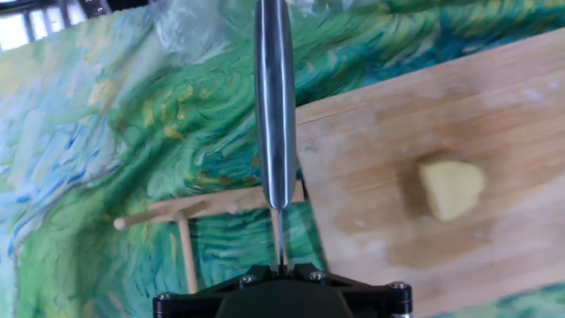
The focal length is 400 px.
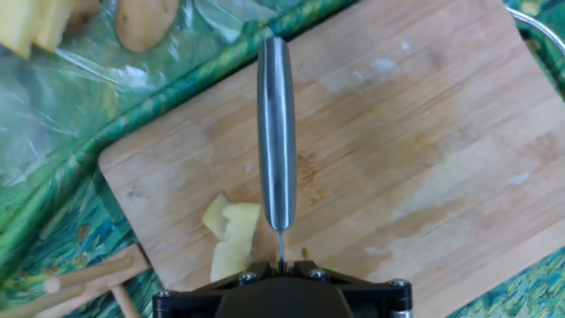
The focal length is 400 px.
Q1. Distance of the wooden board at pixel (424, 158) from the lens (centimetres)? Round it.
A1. 29 centimetres

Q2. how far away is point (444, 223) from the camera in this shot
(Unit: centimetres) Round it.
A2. 29 centimetres

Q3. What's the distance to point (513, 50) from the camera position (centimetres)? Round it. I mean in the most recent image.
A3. 30 centimetres

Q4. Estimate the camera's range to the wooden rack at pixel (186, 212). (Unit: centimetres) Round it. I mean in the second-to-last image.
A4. 40 centimetres

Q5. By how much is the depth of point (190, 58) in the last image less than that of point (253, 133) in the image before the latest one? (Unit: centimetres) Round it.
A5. 9 centimetres

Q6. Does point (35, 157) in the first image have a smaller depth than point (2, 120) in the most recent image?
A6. no

